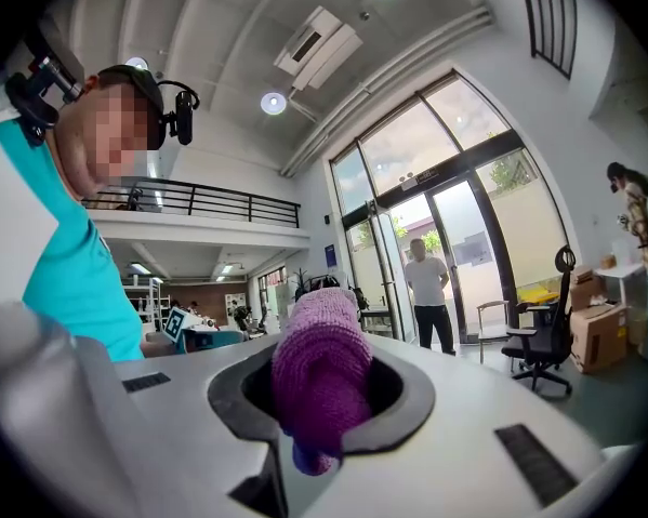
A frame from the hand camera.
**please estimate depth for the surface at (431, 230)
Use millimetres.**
About 2317 mm from the camera.

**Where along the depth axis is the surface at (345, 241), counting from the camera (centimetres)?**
347.7 cm.

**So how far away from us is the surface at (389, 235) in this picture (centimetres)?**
260.7 cm.

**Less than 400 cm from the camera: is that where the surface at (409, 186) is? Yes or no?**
yes

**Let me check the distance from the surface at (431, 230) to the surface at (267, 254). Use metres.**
Just about 4.364 m.

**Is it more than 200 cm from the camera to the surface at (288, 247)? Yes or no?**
yes

